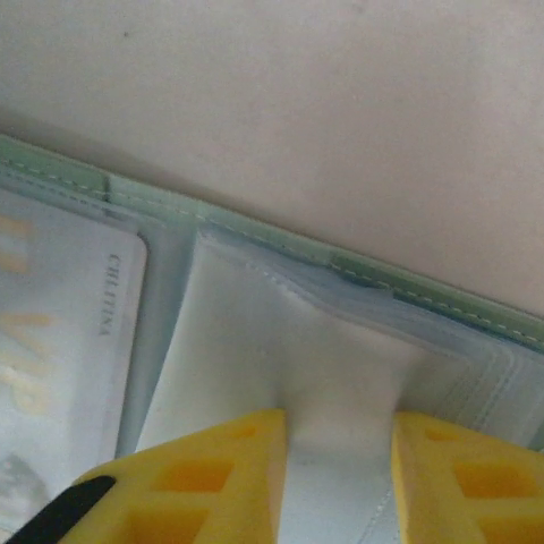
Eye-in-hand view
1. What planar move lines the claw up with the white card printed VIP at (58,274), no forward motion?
2.3in to the left, then 1.2in up
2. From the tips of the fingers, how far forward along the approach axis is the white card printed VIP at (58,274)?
approx. 0.5in
